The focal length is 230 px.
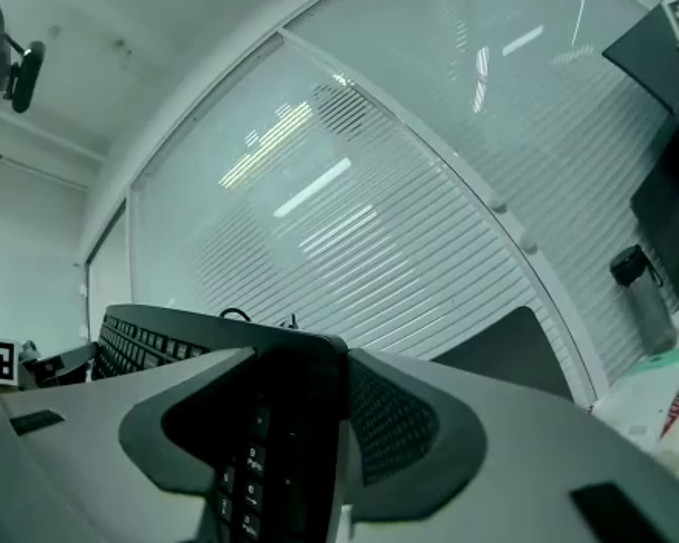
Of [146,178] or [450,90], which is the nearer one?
[450,90]

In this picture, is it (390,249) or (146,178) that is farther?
(146,178)

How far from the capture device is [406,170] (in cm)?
48.1

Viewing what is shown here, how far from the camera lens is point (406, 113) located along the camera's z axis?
47.9 cm

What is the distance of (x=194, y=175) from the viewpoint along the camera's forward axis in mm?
787

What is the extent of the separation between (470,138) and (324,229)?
0.386 m

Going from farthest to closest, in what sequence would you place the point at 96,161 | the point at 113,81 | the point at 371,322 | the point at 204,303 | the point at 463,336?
1. the point at 96,161
2. the point at 113,81
3. the point at 204,303
4. the point at 371,322
5. the point at 463,336

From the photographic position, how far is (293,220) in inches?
22.61

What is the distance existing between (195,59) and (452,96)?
5.170 feet

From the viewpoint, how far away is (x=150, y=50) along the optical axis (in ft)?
3.118

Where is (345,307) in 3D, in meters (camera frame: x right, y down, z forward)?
(0.013, 0.075, 0.495)

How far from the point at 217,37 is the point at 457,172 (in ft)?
5.425

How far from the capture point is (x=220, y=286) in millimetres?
637

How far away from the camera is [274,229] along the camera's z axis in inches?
23.31

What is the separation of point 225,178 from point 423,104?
65.8cm

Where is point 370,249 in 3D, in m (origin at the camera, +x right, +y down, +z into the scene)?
(0.066, -0.045, 0.492)

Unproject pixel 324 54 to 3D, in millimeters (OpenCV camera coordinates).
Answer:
(-29, -724, 587)

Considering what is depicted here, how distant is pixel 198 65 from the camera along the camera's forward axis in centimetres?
89.2

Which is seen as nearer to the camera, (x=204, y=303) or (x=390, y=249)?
(x=390, y=249)

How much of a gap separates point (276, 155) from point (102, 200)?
64.28 inches

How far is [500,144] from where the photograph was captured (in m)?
0.401

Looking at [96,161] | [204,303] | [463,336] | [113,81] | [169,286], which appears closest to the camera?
[463,336]

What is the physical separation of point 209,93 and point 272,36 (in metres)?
0.408
